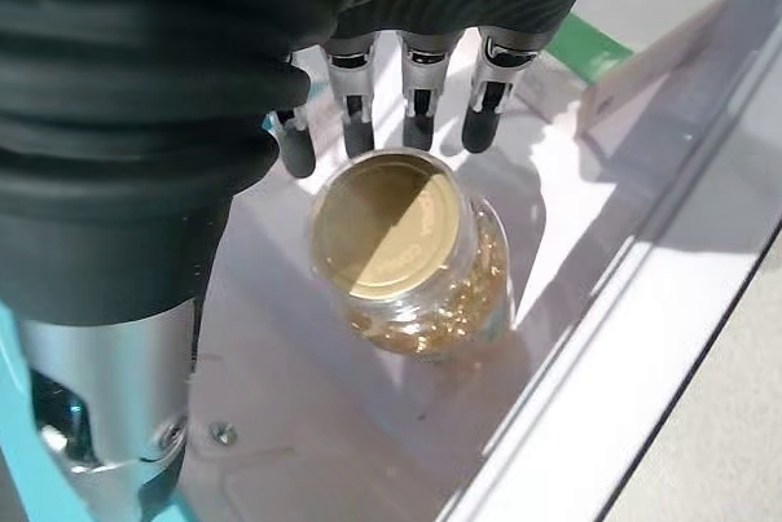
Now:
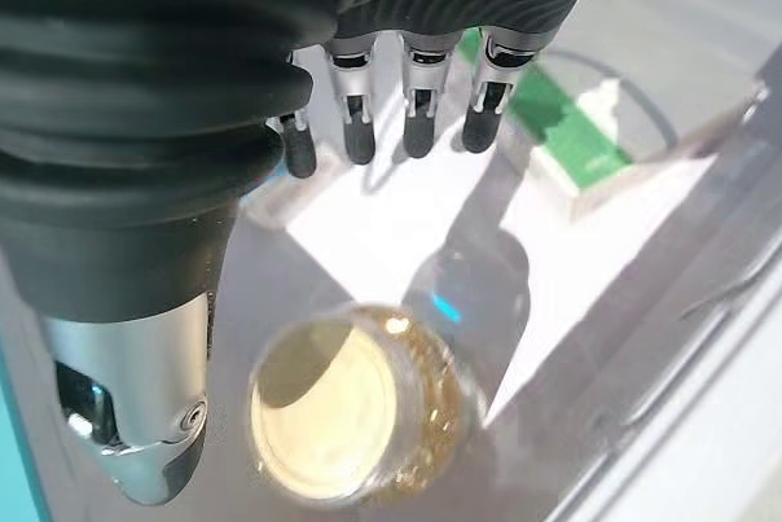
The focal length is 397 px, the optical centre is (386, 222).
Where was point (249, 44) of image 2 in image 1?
on the gripper
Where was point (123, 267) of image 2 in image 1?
on the gripper
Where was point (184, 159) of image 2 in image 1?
on the gripper
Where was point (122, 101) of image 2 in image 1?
on the gripper
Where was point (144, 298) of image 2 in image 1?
on the gripper
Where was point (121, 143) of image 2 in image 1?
on the gripper
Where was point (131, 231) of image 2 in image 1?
on the gripper
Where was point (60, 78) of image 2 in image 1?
on the gripper
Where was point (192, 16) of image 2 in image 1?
on the gripper
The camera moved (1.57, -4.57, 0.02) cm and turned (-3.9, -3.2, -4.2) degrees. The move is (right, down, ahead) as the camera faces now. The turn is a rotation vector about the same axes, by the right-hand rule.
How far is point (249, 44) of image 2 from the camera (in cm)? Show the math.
Same point in image 1: it moves with the camera, so can't triangulate
Estimated depth: about 5.1 cm
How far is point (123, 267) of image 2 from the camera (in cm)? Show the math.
Same point in image 1: it moves with the camera, so can't triangulate
Estimated depth: about 5.5 cm
